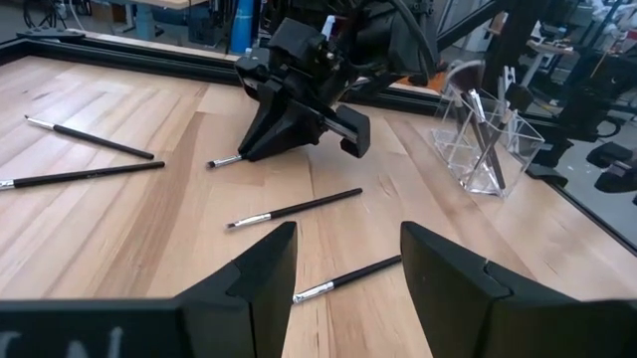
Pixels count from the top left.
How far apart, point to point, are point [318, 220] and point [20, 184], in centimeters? approx. 22.6 centimeters
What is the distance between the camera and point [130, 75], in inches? approx. 18.1 inches
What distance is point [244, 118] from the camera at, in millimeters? approx. 412 millimeters
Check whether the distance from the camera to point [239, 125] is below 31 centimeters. no
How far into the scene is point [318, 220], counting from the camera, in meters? approx. 0.275 meters
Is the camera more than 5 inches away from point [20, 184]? yes
